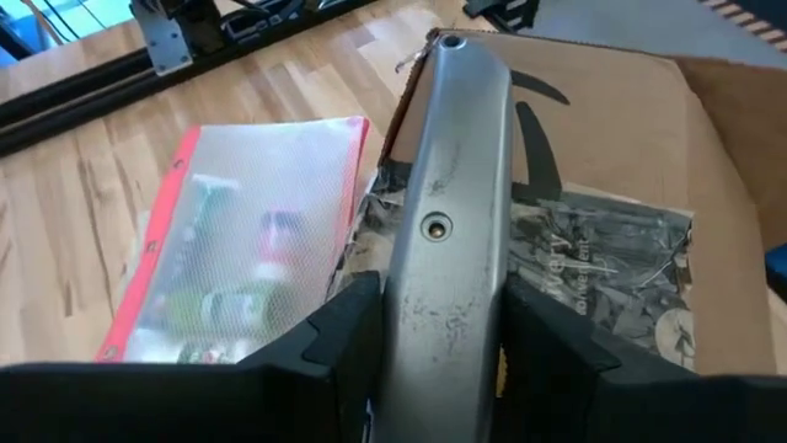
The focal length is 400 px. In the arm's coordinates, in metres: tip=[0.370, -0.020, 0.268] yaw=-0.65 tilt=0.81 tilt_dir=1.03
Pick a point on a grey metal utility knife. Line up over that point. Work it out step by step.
Grey metal utility knife: pixel (445, 234)
Where the gripper would land: (433, 294)
Offset right in the picture ~ 0.004 m
Offset up in the picture ~ 0.012 m
Picture right, in the arm's axes = (cos(yaw), sin(yaw)) = (cos(-0.65), sin(-0.65)) = (0.796, -0.605)
Picture up, in the arm's axes = (-sin(yaw), cos(yaw)) = (0.605, 0.796)
Move = offset right * picture right + offset up * picture up = 0.004 * (0.796, -0.605) + 0.012 * (0.605, 0.796) = (0.010, 0.007) m
New position = tip + move = (0.370, -0.020) + (0.010, 0.007) = (0.380, -0.013) m
Length of the move = sqrt(0.010**2 + 0.007**2) = 0.012 m
Lined up before the move (within 0.02 m)? 0.012 < 0.02, so yes
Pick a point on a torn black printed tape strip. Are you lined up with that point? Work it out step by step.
Torn black printed tape strip: pixel (590, 266)
Where the gripper would land: (433, 294)
Offset right in the picture ~ 0.049 m
Offset up in the picture ~ 0.012 m
Picture right, in the arm's axes = (cos(yaw), sin(yaw)) = (cos(-0.65), sin(-0.65)) = (0.796, -0.605)
Picture up, in the arm's axes = (-sin(yaw), cos(yaw)) = (0.605, 0.796)
Move = offset right * picture right + offset up * picture up = 0.049 * (0.796, -0.605) + 0.012 * (0.605, 0.796) = (0.046, -0.020) m
New position = tip + move = (0.370, -0.020) + (0.046, -0.020) = (0.416, -0.040) m
Length of the move = sqrt(0.046**2 + (-0.020)**2) = 0.050 m
Lined up (within 0.02 m)? 0.050 >= 0.02, so no
